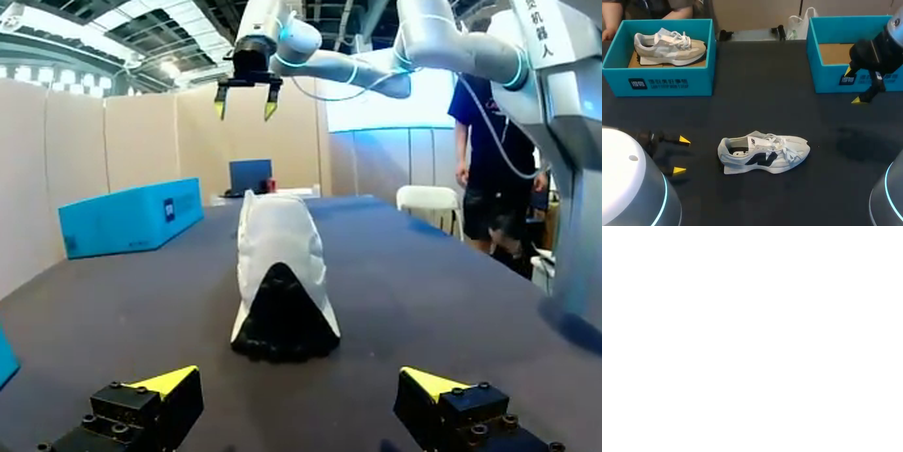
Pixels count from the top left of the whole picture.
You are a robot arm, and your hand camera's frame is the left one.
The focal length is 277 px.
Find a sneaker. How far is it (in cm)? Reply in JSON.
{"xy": [279, 275], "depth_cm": 18.4}
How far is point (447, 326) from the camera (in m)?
0.23
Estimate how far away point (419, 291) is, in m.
0.31
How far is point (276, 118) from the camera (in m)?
2.28
